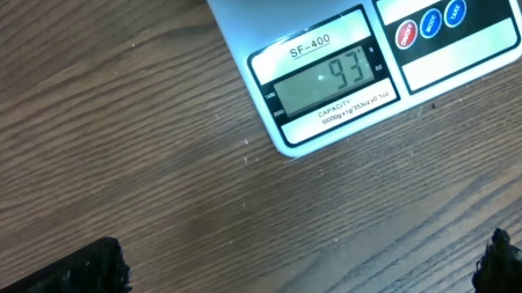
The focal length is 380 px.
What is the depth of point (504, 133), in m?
0.22
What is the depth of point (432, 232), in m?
0.23
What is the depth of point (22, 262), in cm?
22.8
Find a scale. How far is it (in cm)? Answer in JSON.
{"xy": [356, 43], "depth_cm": 20.3}
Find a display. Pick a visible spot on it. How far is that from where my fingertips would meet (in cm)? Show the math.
Where the fingertips would meet: at (306, 260), depth ≈ 9.5 cm
Display: at (333, 78), depth ≈ 20.5 cm
Forward = object depth − fingertip depth = 20.5 − 9.5 = 11.0 cm
Right of the fingertips ≈ 1.4 cm
Down from the fingertips ≈ -6.0 cm
Distance = √(forward² + right² + down²) = √(11.0² + 1.4² + (-6.0)²) = 12.6 cm
